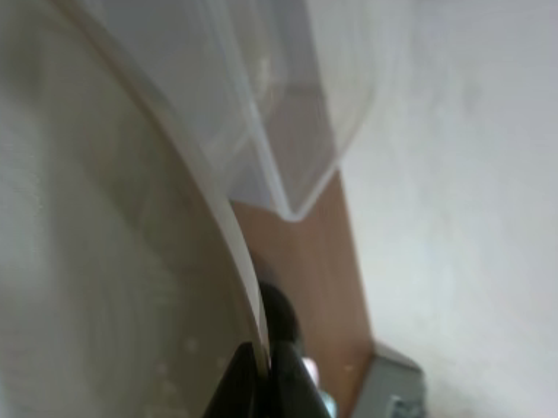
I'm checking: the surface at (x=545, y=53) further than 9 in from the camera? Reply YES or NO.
YES
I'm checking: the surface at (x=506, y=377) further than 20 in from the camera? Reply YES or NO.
YES
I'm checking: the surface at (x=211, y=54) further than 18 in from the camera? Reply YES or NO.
NO
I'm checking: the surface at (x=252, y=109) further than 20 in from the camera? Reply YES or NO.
NO
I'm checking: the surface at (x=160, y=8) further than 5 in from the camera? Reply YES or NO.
YES
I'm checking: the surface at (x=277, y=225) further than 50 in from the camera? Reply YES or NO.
NO
